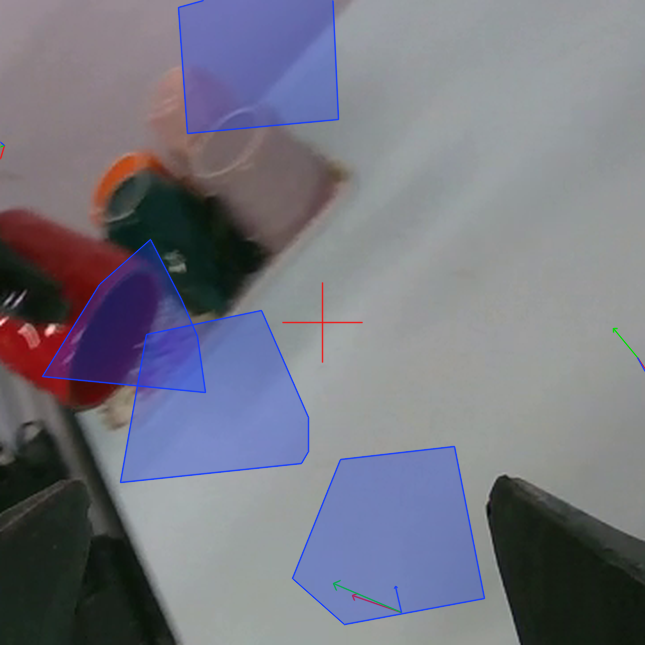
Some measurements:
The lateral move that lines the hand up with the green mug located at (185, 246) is 3.3 inches left.
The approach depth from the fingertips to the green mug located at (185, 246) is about 14.4 inches.
